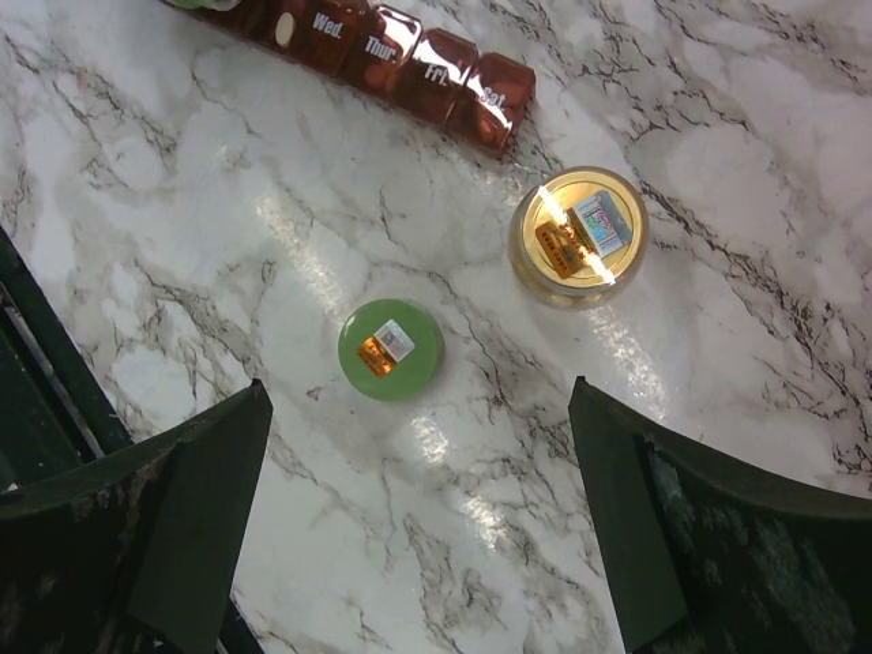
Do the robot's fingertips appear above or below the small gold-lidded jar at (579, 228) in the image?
below
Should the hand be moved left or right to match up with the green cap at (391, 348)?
left
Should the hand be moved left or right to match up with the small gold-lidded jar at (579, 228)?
right
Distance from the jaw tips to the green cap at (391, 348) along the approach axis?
approx. 7.7 cm
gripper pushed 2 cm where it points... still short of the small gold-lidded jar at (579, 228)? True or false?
true
